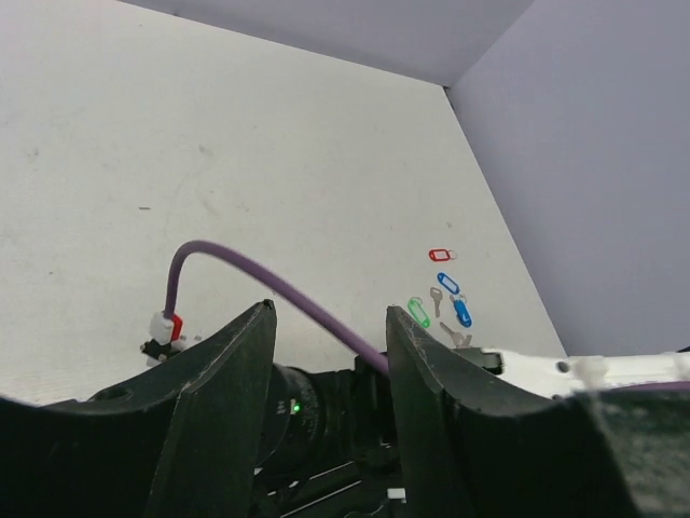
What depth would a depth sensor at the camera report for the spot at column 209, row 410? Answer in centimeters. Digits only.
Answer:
8.2
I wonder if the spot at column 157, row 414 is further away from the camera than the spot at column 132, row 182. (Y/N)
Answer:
N
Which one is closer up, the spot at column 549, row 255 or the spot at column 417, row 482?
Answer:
spot at column 417, row 482
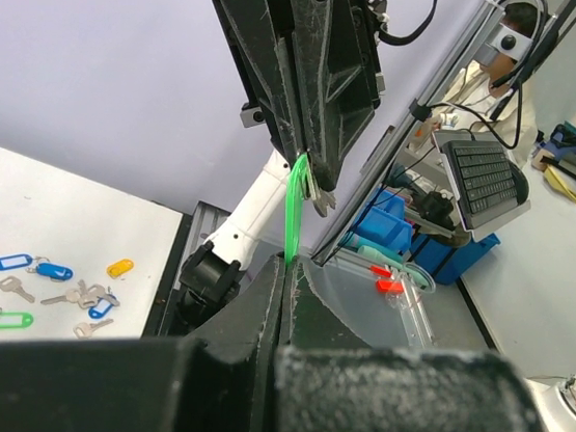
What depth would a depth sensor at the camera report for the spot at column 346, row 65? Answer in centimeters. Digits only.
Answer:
19.6
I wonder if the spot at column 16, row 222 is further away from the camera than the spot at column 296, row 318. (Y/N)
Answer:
Y
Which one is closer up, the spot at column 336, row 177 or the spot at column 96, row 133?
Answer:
spot at column 336, row 177
